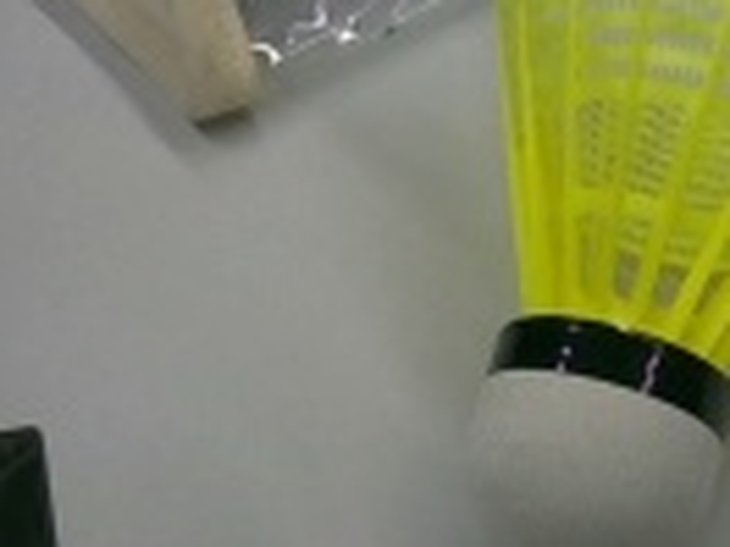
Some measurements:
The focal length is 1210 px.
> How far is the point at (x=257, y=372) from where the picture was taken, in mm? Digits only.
156
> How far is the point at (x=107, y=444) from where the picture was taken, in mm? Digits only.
152
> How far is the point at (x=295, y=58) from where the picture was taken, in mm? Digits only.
195
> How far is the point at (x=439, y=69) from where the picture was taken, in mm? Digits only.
189
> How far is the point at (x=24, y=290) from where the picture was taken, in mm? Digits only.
172
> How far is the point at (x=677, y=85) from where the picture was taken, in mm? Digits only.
120
